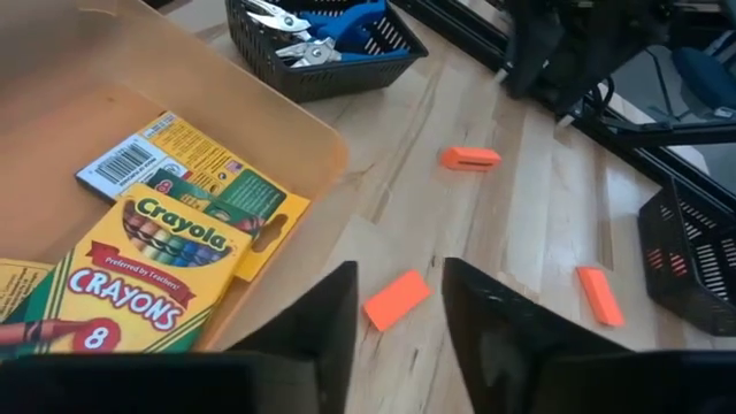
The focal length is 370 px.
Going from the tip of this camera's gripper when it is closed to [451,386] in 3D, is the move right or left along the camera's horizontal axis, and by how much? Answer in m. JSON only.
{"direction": "right", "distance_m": 0.043}

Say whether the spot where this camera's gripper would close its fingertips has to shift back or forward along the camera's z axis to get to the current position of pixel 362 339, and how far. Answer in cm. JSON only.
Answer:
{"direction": "forward", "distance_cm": 12.7}

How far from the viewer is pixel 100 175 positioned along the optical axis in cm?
21.3

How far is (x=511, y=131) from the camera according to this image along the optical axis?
0.43m

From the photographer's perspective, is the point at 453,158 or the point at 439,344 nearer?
the point at 439,344

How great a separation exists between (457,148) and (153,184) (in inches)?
9.86

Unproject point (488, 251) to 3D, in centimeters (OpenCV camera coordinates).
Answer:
(10.1, 3.5, 31.9)

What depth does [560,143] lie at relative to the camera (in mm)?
464

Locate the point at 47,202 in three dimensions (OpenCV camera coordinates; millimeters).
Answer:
(-178, -4, 203)

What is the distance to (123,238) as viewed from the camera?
0.19 m

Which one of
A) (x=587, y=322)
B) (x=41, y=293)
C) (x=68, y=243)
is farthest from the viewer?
(x=587, y=322)

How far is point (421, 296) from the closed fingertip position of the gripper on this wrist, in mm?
157

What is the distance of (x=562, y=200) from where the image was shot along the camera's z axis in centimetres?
40.3

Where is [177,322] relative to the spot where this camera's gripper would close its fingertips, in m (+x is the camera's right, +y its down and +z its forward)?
(-0.103, 0.035, 0.068)

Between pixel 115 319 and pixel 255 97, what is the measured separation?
0.14 meters

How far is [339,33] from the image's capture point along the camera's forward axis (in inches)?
12.83

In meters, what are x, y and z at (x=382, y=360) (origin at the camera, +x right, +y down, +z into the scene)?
(0.007, 0.094, 0.234)

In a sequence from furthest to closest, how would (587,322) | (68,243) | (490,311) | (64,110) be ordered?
(587,322) > (64,110) > (68,243) > (490,311)

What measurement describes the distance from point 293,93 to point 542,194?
0.895ft

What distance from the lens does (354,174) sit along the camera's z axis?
0.30 m

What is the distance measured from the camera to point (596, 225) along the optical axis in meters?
0.40

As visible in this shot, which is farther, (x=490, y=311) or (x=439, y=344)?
(x=439, y=344)

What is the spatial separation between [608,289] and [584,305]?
32 mm

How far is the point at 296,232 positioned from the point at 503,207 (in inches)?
8.11

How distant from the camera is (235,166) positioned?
25.0 cm

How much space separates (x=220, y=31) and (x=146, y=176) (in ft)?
0.56
